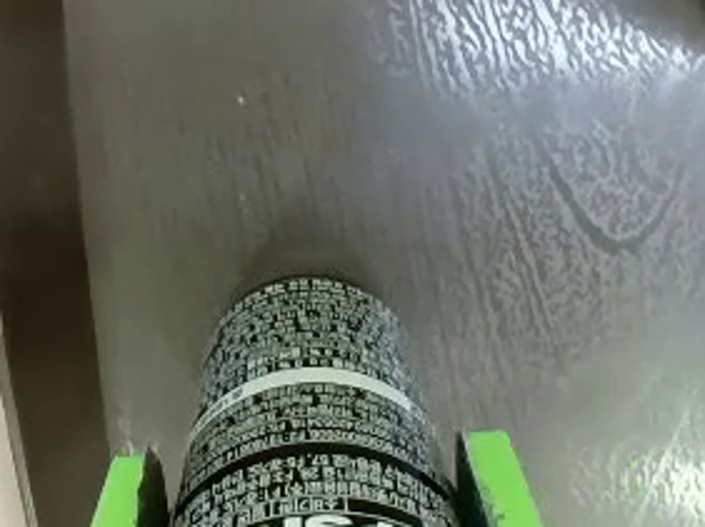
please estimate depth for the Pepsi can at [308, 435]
About 5.0 inches
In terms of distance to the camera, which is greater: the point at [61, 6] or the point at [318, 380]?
The point at [61, 6]
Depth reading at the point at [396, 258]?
About 8.8 inches
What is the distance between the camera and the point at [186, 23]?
About 7.8 inches
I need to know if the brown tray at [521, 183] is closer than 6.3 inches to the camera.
No
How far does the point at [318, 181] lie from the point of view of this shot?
About 8.4 inches
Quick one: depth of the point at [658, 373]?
About 9.5 inches
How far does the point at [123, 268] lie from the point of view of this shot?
About 8.6 inches
